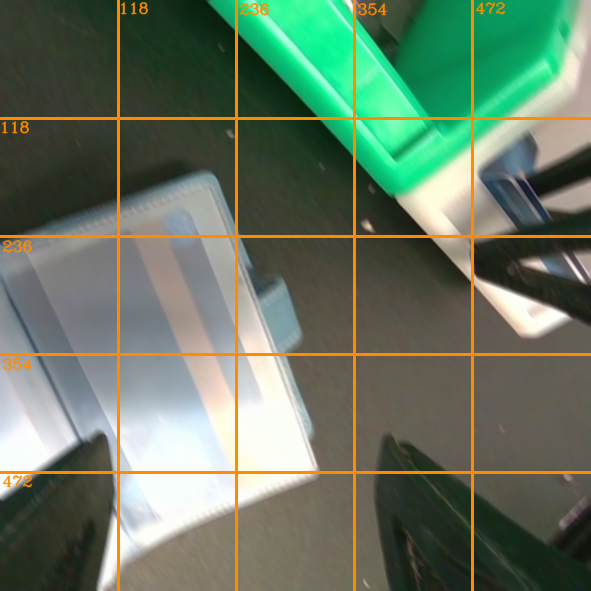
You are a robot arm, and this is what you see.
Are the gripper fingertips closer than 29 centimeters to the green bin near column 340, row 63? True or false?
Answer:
True
